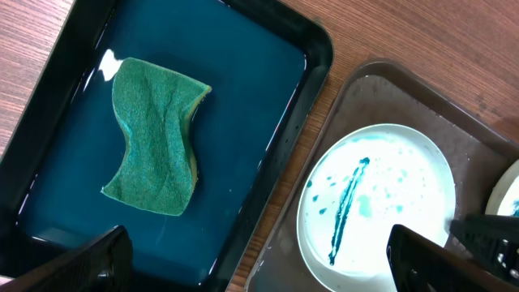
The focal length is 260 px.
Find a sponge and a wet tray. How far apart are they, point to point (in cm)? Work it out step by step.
Sponge: at (157, 96), depth: about 19.9 cm
Wet tray: at (246, 45), depth: about 24.0 cm
Offset in the image plane: about 8.4 cm
Depth offset = 24.0 - 19.9 = 4.1 cm
Total distance = sqrt(offset in the image plane^2 + depth offset^2) = sqrt(8.4^2 + 4.1^2) = 9.3 cm
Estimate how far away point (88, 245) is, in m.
0.075
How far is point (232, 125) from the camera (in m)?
0.245
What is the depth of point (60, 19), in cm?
20.8
